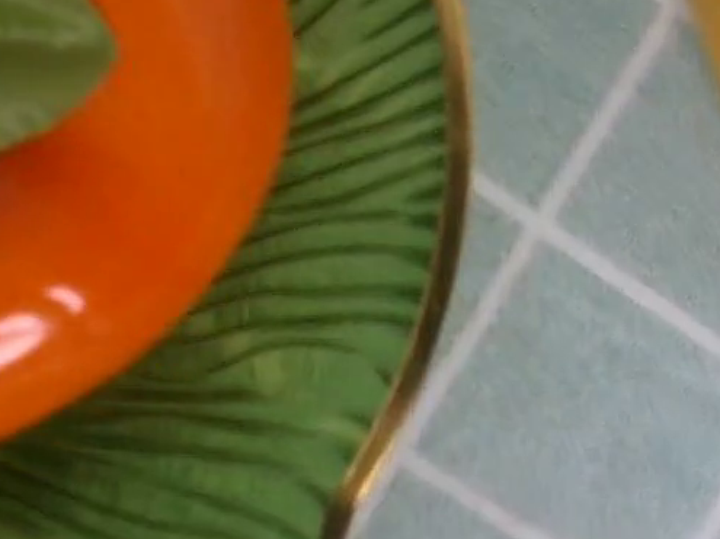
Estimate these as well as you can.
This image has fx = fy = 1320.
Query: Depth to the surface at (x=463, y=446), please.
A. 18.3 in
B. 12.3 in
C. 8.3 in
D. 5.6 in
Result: C. 8.3 in
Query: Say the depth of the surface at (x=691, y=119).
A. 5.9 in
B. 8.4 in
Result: B. 8.4 in
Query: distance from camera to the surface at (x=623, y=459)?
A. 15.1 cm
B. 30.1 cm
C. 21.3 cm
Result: C. 21.3 cm
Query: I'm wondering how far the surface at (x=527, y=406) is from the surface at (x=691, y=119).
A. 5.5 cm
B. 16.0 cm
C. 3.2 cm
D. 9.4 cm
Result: A. 5.5 cm
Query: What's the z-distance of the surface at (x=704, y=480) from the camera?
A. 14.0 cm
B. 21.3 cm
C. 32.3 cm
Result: B. 21.3 cm
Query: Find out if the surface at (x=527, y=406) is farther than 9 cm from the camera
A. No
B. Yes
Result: B. Yes
